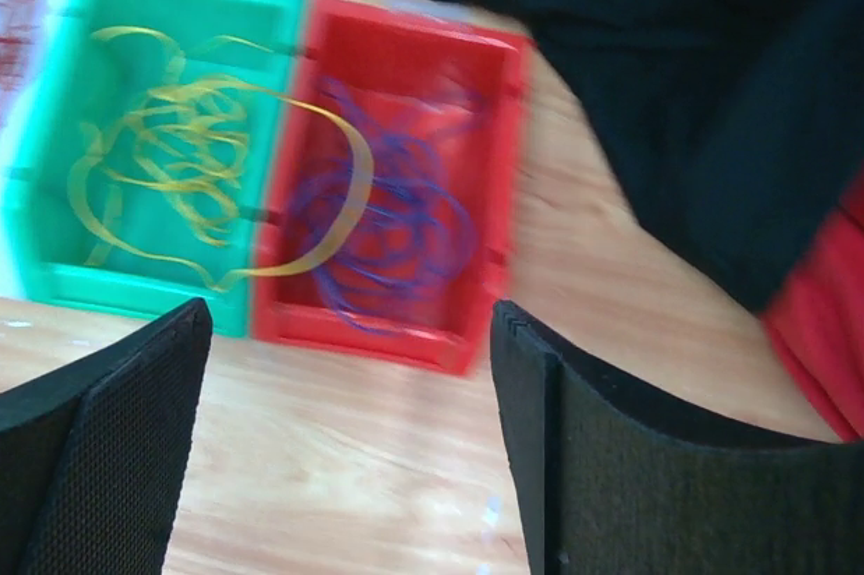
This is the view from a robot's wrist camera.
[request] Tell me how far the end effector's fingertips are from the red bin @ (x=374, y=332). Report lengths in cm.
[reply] ~16.5 centimeters.
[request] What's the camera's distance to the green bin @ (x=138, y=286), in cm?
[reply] ~30.8 centimeters.
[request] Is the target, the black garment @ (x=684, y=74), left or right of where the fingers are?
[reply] Right.
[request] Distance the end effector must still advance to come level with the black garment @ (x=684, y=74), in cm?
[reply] ~24.2 centimeters.
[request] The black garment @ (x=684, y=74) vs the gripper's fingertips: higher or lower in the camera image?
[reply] Higher.
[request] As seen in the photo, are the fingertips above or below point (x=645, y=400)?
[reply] Above.
